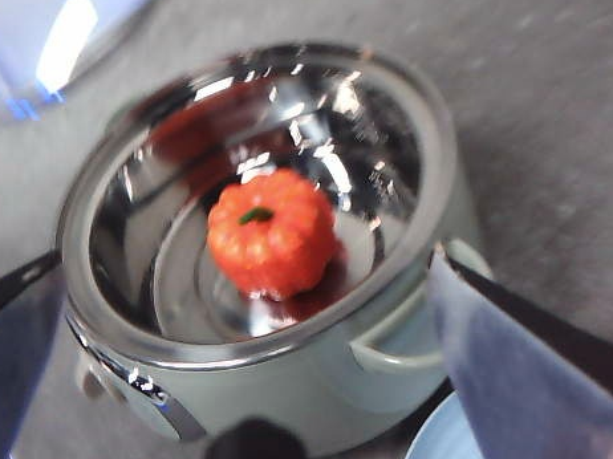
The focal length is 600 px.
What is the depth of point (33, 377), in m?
0.114
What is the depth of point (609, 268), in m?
0.368
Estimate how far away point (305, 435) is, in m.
0.302
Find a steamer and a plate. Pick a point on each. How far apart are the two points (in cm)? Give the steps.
Steamer: pixel (270, 398), depth ≈ 27.7 cm
Plate: pixel (442, 449), depth ≈ 32.3 cm
Difference across the image ≈ 10.5 cm
Depth difference = 32.3 - 27.7 = 4.6 cm
Distance = sqrt(difference across the image^2 + depth difference^2) = sqrt(10.5^2 + 4.6^2) = 11.5 cm
